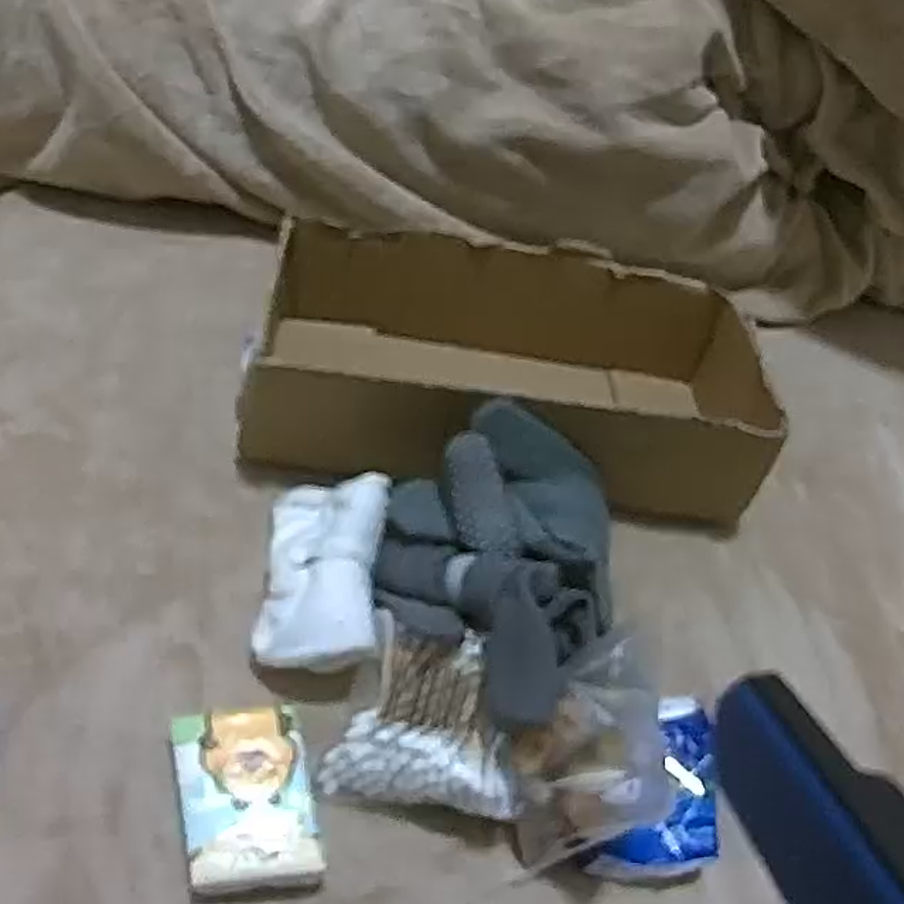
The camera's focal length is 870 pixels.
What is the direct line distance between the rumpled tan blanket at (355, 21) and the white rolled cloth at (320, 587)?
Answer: 364 mm
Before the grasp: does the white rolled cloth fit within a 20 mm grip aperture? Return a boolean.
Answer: False
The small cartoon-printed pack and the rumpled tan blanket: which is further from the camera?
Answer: The rumpled tan blanket
